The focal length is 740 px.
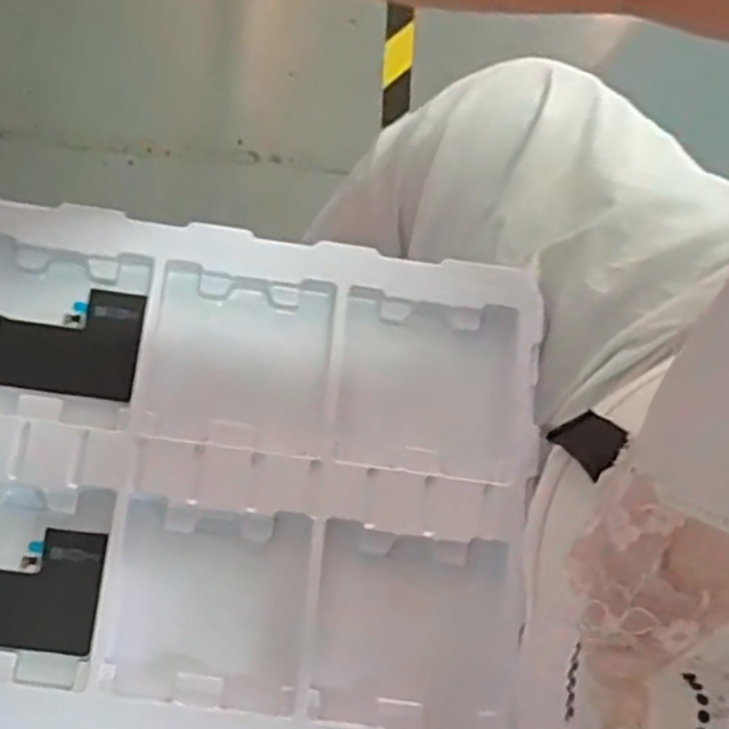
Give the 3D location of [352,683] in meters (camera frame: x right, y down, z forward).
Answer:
(-0.004, 0.157, 0.352)

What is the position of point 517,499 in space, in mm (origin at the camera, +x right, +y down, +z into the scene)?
(77, 71, 397)

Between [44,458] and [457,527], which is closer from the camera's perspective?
[44,458]

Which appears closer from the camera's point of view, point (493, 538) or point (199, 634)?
point (199, 634)

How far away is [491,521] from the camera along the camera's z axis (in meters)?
0.390

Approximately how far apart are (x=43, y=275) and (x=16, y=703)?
223 millimetres

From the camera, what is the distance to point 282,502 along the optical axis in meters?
0.367

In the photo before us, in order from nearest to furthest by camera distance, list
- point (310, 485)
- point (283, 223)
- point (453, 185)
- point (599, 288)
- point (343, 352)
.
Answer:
point (310, 485) → point (343, 352) → point (599, 288) → point (453, 185) → point (283, 223)

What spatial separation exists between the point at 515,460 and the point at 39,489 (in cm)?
24.7

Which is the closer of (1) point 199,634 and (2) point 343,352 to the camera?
(1) point 199,634

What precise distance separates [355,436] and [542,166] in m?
0.223

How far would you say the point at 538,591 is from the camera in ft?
1.252

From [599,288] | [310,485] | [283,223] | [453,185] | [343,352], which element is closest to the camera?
[310,485]

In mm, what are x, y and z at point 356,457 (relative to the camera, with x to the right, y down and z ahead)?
(-5, 48, 387)

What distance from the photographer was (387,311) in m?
0.426

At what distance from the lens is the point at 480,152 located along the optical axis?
20.56 inches

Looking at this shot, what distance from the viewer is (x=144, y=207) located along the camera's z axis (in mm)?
1137

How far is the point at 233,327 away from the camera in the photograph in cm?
40.7

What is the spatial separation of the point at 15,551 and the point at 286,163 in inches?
35.56

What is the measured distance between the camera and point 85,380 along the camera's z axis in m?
0.375

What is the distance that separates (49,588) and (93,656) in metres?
0.040

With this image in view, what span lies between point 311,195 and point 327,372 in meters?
0.820

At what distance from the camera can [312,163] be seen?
1.153 meters
